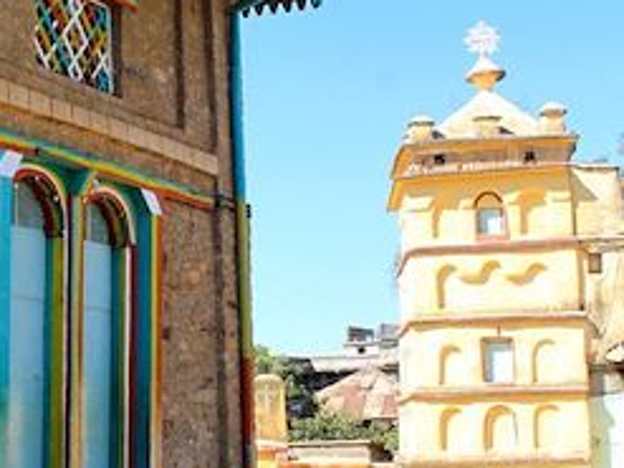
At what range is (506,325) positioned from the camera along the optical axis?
30506 millimetres

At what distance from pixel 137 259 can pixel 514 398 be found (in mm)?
19003

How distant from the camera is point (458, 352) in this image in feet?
101

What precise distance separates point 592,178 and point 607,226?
1532mm

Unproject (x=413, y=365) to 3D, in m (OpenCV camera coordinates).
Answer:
(2.10, 2.77, 30.86)

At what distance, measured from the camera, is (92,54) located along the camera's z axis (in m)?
12.0

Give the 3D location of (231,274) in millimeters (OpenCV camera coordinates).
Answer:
(-755, 377, 13459)

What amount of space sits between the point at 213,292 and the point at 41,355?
2561 millimetres

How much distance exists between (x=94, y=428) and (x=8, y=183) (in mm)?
2352

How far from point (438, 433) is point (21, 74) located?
20986 mm

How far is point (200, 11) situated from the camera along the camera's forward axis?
44.6 ft

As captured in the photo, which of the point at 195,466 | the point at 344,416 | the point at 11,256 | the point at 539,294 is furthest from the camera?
the point at 344,416

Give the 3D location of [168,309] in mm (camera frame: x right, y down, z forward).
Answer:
(-1249, 659, 12487)

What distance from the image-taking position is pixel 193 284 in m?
12.9

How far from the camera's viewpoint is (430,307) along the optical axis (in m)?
31.0

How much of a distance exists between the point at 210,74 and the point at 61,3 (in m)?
2.28

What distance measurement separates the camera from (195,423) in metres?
12.7

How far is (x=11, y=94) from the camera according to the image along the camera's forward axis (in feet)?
34.3

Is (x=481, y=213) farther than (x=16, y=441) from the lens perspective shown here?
Yes

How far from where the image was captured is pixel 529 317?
30.3 metres

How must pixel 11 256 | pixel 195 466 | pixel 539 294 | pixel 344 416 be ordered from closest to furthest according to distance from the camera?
1. pixel 11 256
2. pixel 195 466
3. pixel 539 294
4. pixel 344 416

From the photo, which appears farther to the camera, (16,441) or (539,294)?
(539,294)
